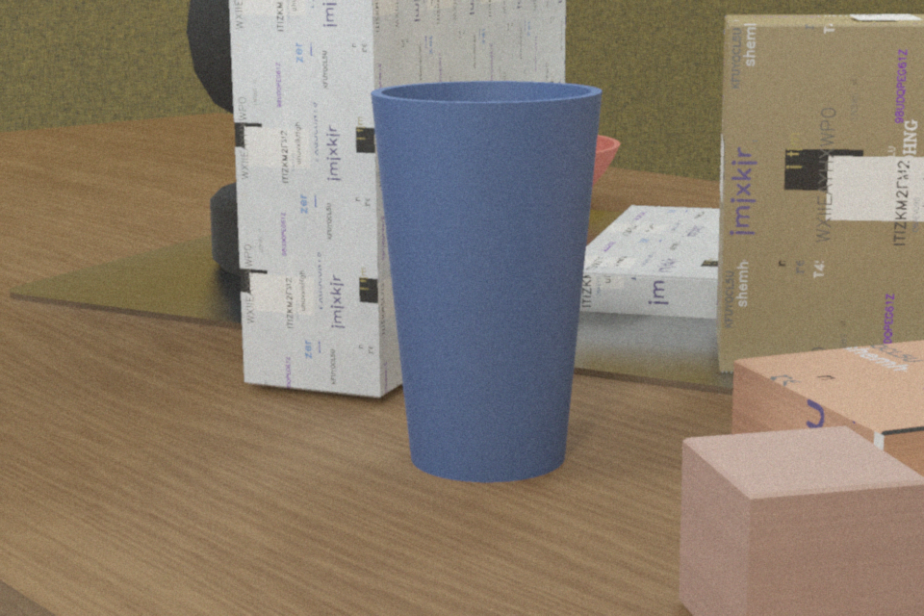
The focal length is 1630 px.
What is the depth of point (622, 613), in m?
0.382
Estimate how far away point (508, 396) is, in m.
0.466
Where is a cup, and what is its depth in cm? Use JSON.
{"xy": [487, 266], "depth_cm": 45.3}
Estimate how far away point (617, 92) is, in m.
3.544
